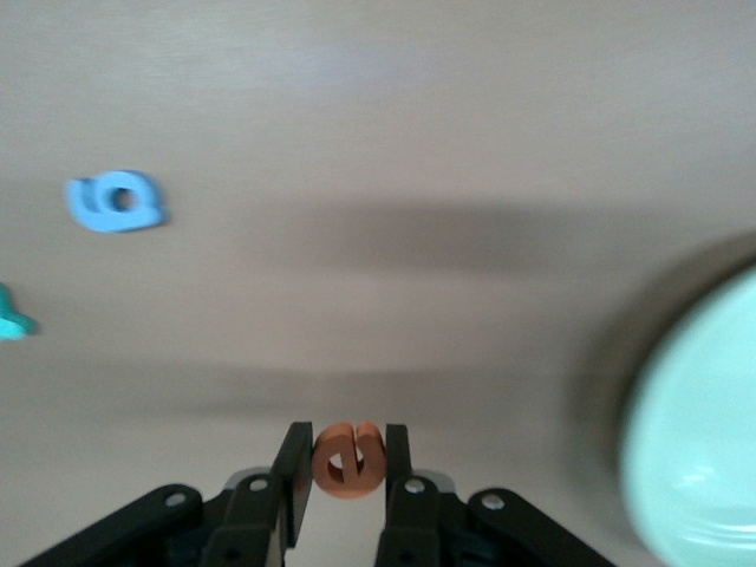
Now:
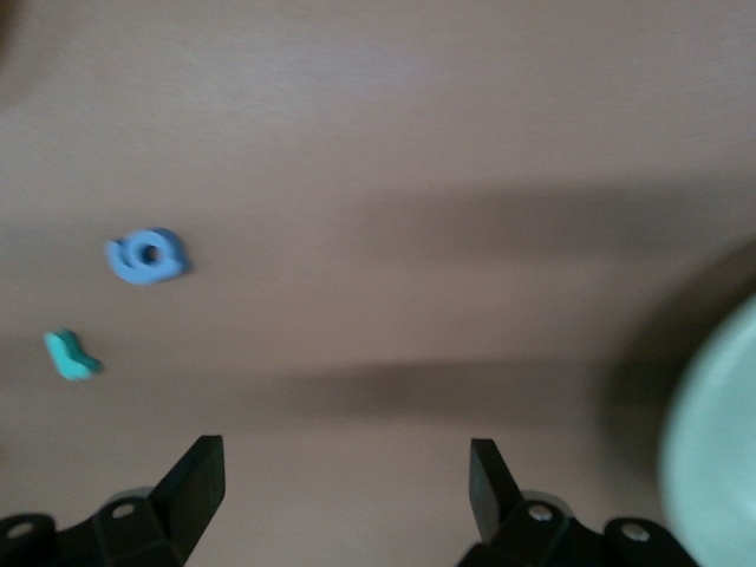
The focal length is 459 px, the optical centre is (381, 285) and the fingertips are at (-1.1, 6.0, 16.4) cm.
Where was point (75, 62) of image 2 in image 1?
out of view
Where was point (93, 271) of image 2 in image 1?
[42, 213]
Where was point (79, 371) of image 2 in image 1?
[9, 330]
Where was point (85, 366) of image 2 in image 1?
[16, 325]
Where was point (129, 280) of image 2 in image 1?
[90, 227]
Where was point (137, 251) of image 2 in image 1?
[106, 193]
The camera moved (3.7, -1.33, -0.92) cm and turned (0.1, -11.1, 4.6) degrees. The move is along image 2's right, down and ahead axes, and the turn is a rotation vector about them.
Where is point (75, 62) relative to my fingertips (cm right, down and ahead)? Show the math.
In image 1: out of view, so can't triangulate
Depth ≈ 19.9 cm
Right of the camera ≈ -13.5 cm
Down from the camera ≈ -9.8 cm
From the fingertips = (right, down, depth) - fingertips = (-13.5, -9.8, 19.9) - (-1.1, 6.0, 16.4) = (-12.4, -15.8, 3.5) cm
Is that point where the fingertips would close? no
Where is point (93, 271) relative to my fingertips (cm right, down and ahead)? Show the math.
In image 1: (42, 213)
Lens distortion: small
Corrected for the turn = (42, 213) rotated by (-0.1, 11.1, -4.6) degrees = (160, 243)
Disparity in x = 160 - 93 = 67 px
Pixels from centre = 160 - 381 = -221 px
Depth = (focal length × move right - pixels from centre × move ahead) / disparity = (459 × 3.7 - (-221) × (-0.92)) / 67 = (1698.3 - 203.32) / 67 = 1494.98 / 67 = 22.3 cm
Right of the camera = (x - centre x) × depth / focal length = (93 - 381) × 22.3 / 459 = -14.0 cm
Down from the camera = (y - centre y) × depth / focal length = (271 - 285) × 22.3 / 459 = -0.7 cm
From the fingertips = (right, down, depth) - fingertips = (-14.0, -0.7, 22.3) - (-1.1, 6.0, 16.4) = (-12.9, -6.7, 5.9) cm
Is that point where the fingertips would close? no
